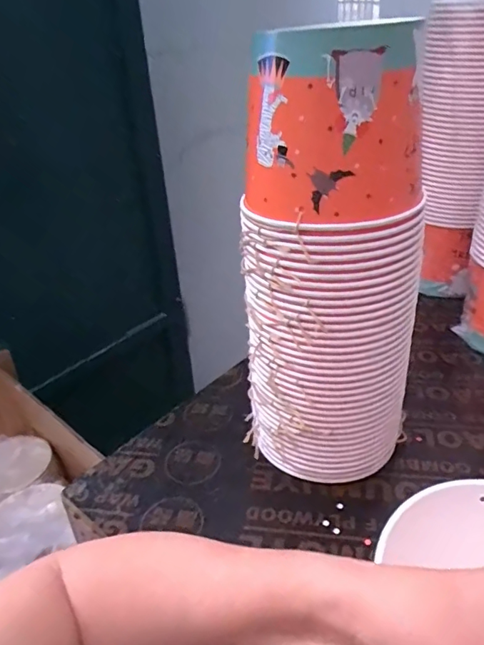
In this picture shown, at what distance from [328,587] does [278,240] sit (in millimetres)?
260

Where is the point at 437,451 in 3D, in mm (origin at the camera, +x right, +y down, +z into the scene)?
(223, 147, 562)

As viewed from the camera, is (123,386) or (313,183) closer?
(313,183)

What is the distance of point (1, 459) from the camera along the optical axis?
1114mm

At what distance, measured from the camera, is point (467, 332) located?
0.735 metres

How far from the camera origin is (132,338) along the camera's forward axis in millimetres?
1564

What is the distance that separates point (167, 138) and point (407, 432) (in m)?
1.035

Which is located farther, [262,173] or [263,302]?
[263,302]

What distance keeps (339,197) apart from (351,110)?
0.061m

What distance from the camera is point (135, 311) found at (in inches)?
59.90

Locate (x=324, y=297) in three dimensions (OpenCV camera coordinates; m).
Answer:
(0.069, -0.021, 0.416)

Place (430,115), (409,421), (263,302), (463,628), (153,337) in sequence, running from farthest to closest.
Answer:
(153,337)
(430,115)
(409,421)
(263,302)
(463,628)

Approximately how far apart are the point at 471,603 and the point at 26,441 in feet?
3.743

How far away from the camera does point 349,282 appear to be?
1.354ft

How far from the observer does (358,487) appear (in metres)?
0.516

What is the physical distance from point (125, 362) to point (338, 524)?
1204 mm

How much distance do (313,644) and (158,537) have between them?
4.84 inches

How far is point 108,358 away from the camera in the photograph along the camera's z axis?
152.3cm

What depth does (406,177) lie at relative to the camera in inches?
15.41

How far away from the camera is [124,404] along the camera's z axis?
1699mm

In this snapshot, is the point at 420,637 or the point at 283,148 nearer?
the point at 420,637

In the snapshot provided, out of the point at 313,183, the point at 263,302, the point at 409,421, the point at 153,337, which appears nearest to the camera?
the point at 313,183

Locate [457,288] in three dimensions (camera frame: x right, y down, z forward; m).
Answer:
(0.365, -0.058, 0.838)
